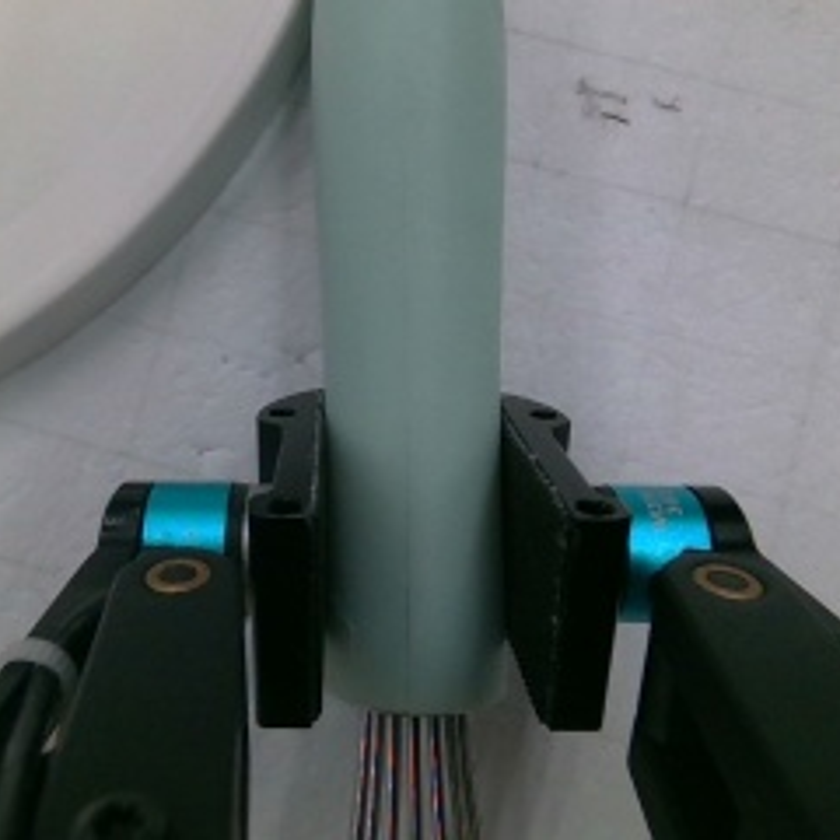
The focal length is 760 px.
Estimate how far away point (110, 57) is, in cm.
10.7
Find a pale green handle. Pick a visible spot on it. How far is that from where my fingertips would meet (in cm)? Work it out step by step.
Where the fingertips would meet: at (397, 470), depth ≈ 11.4 cm
Pale green handle: at (407, 54), depth ≈ 7.9 cm
Forward = object depth - fingertip depth = 7.9 - 11.4 = -3.5 cm
Right of the fingertips ≈ -0.2 cm
Down from the fingertips ≈ -4.6 cm
Total distance = sqrt(forward^2 + right^2 + down^2) = sqrt((-3.5)^2 + (-0.2)^2 + (-4.6)^2) = 5.8 cm
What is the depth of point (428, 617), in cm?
7.8
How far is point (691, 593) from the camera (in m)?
0.065
